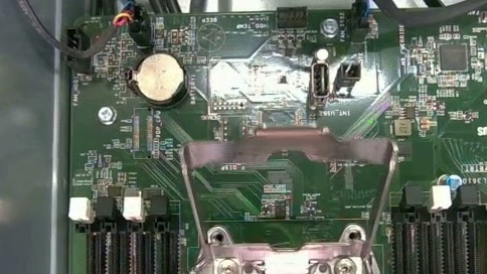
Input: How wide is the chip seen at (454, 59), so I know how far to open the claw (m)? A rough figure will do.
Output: Best guess: 0.01 m.
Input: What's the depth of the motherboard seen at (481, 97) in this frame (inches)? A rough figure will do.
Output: Its depth is about 7 in.
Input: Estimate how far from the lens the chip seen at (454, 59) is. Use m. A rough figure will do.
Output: 0.17 m or so.
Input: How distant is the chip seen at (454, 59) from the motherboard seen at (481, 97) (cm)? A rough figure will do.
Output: It's about 2 cm.
